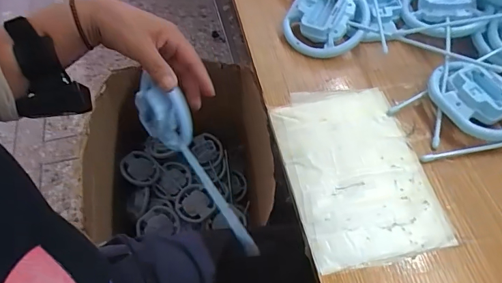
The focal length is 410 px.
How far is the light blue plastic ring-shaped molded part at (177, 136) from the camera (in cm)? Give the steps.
Edges: (170, 90), (251, 256)
Physical size ≈ 22.2 cm
Size in the image = √((251 − 170)² + (256 − 90)²) = 185 px
Depth = focal length × physical size ÷ size in the image = 410 × 22.2 ÷ 185 = 49.2 cm
